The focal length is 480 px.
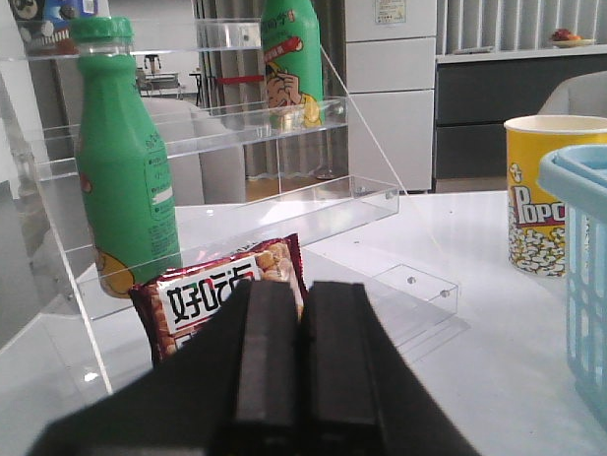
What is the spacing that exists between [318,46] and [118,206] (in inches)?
11.41

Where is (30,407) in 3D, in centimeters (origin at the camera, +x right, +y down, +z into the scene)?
(-23.5, 15.4, 42.5)

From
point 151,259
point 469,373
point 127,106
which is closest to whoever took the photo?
point 127,106

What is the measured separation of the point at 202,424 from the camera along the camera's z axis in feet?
0.210

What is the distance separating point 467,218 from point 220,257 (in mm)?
520

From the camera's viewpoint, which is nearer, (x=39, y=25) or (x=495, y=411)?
(x=495, y=411)

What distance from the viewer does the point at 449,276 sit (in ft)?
1.982

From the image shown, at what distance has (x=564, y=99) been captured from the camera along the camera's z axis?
1558 mm

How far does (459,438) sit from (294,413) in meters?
0.023

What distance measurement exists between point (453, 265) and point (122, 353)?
407 millimetres

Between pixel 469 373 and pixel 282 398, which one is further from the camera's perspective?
pixel 469 373

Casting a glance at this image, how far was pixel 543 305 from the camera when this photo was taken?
1.728 feet

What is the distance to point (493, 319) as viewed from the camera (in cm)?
50.6

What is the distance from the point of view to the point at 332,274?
0.634m

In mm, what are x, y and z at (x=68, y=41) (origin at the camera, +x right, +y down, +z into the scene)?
(-216, -171, 439)

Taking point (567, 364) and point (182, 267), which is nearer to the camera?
point (182, 267)

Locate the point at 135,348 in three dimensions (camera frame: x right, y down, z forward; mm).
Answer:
(-172, 122, 501)

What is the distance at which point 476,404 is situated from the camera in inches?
15.48

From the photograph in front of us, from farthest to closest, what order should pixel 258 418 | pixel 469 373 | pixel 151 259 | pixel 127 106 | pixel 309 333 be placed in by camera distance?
1. pixel 469 373
2. pixel 151 259
3. pixel 127 106
4. pixel 309 333
5. pixel 258 418

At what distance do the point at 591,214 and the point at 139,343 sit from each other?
425 millimetres

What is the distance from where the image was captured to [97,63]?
13.01 inches

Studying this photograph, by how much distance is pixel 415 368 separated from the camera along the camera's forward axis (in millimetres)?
439

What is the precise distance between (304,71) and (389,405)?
0.483 m
